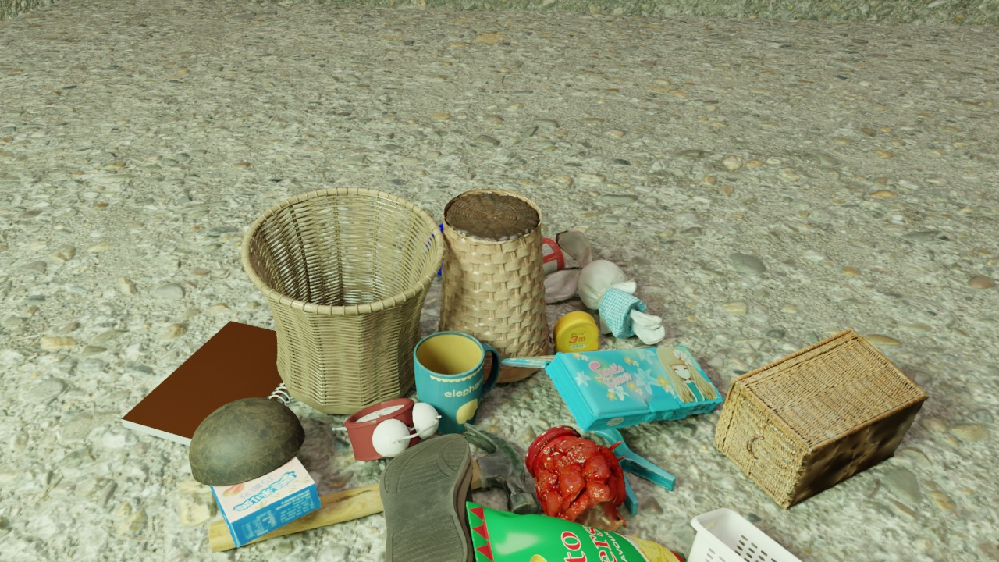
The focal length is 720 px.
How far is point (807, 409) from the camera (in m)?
0.747
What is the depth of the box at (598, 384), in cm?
86.9
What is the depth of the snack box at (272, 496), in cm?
75.4
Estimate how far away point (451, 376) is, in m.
0.820
